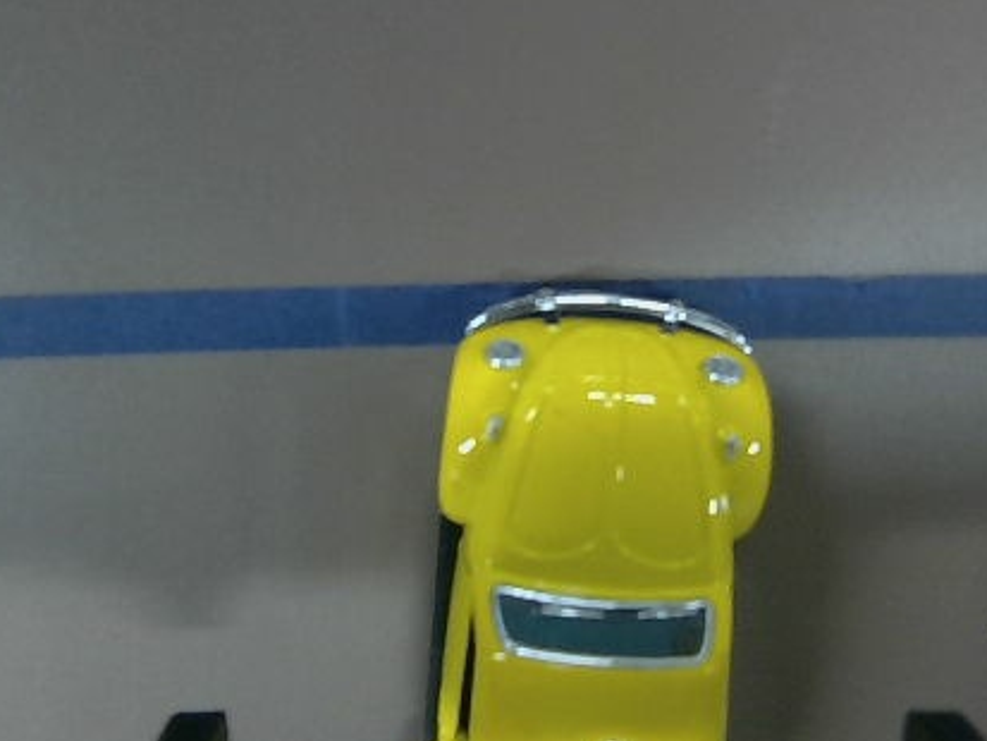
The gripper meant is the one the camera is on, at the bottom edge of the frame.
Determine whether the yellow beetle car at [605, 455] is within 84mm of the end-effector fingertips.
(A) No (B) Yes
(B) Yes
